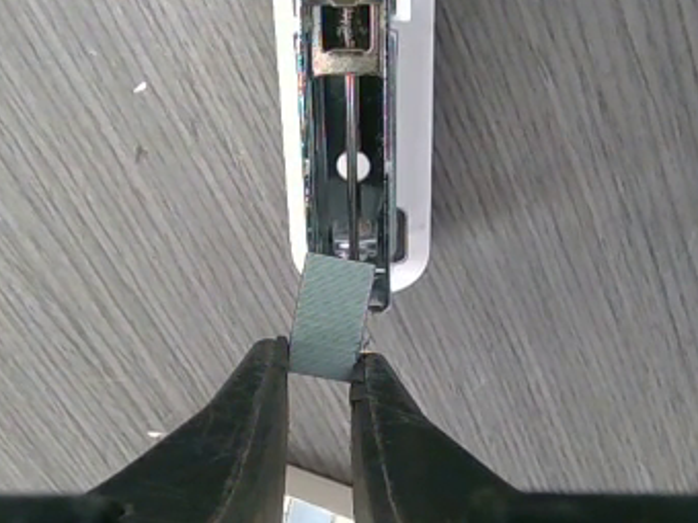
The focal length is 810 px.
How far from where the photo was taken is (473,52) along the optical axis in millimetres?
157

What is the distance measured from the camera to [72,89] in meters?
0.167

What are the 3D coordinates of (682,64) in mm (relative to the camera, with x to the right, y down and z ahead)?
(64, -38, 156)

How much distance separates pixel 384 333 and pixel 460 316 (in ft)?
0.060

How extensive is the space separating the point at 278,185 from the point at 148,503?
10.7 cm

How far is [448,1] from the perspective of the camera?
0.153 meters

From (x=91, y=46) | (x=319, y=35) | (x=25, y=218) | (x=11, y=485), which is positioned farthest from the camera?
(x=11, y=485)

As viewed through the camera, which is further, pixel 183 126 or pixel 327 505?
pixel 327 505

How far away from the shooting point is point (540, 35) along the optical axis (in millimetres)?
155

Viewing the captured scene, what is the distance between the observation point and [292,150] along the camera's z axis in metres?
0.144

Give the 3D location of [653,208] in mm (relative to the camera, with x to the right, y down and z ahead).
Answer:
(64, -11, 170)

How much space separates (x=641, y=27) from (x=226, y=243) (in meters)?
0.097

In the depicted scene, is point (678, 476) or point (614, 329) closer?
point (614, 329)

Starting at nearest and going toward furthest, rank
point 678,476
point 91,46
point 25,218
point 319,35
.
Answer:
point 319,35
point 91,46
point 25,218
point 678,476

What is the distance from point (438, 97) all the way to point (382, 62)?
0.036m

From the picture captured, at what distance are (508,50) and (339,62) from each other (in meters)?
0.043

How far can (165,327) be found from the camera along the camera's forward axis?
0.195 metres

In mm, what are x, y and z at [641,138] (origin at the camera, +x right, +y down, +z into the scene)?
(59, -25, 163)

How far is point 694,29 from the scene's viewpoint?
152 millimetres

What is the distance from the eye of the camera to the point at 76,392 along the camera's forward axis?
20.8 cm

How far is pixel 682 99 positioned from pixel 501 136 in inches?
1.40

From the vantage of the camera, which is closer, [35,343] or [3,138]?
[3,138]

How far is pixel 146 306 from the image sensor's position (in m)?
0.193
